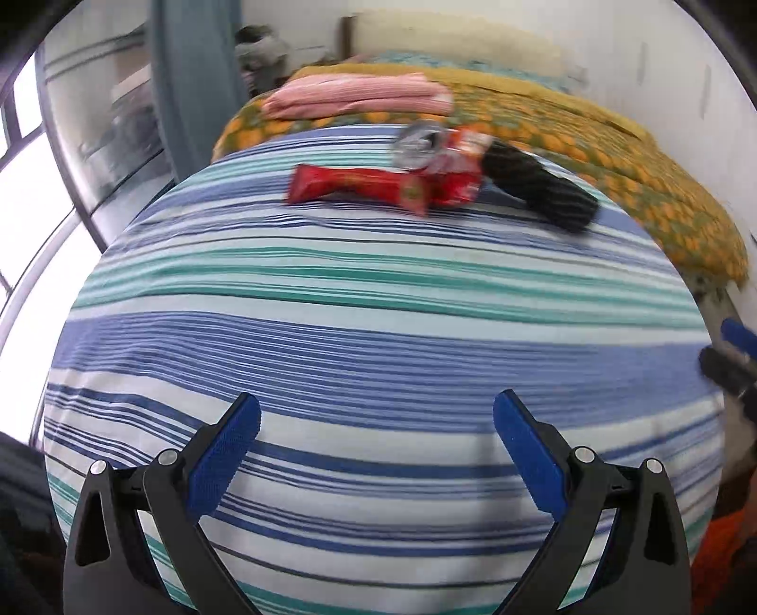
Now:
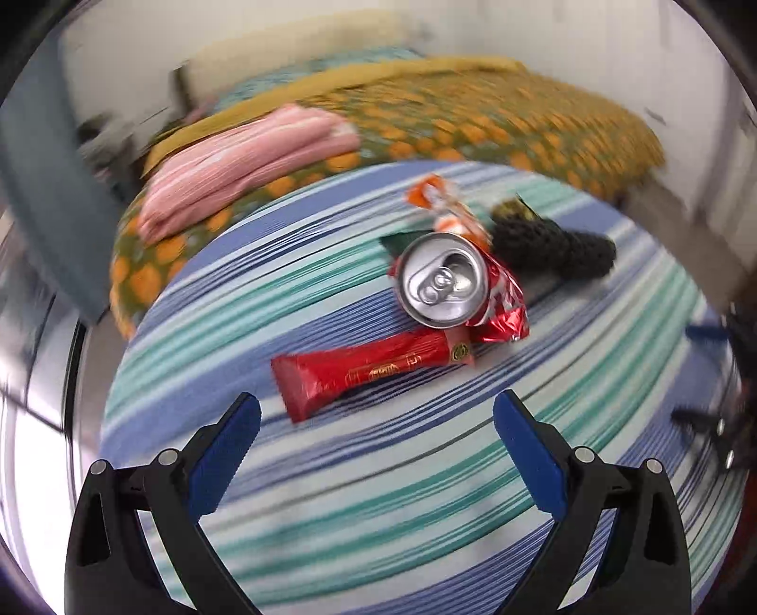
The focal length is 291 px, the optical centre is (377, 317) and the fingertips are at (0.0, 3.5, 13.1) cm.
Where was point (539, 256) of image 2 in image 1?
[515, 172]
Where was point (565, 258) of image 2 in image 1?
[537, 185]
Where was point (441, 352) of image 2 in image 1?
[399, 186]
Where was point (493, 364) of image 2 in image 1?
[438, 221]
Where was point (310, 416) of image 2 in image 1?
[300, 203]
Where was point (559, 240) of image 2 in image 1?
[535, 168]
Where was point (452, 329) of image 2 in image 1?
[412, 175]
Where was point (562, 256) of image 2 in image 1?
[535, 181]
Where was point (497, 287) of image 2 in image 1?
[451, 152]
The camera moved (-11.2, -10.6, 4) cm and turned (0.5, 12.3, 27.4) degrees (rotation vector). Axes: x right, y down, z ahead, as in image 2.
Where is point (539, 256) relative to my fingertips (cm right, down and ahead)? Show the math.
In image 1: (515, 172)
Lens distortion: large, but it mostly cancels out here
Corrected for the turn = (515, 172) rotated by (-0.5, -12.3, -27.4) degrees = (371, 151)
Shift in x = 371 - 539 = -168 px
Pixels from centre = 371 - 377 = -6 px
Depth = (focal length * move right - pixels from centre * move ahead) / shift = (291 * (-11.2) - (-6) * 4) / (-168) = (-3259.2 - (-24)) / (-168) = -3235.2 / (-168) = 19.3 cm
Right of the camera ~ 12.4 cm
Down from the camera ~ -4.7 cm
Offset = (right, down, depth) - fingertips = (12.4, -4.7, 19.3) - (0.0, 3.5, 13.1) = (12.4, -8.2, 6.2) cm
Between the fingers? no
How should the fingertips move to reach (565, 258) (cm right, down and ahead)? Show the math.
In image 1: (537, 185)
Lens distortion: too large to triangulate
Depth by eye ~ 18.4 cm
Right of the camera ~ 14.3 cm
Down from the camera ~ -4.5 cm
Offset = (right, down, depth) - fingertips = (14.3, -4.5, 18.4) - (0.0, 3.5, 13.1) = (14.3, -8.0, 5.3) cm
Between the fingers? no
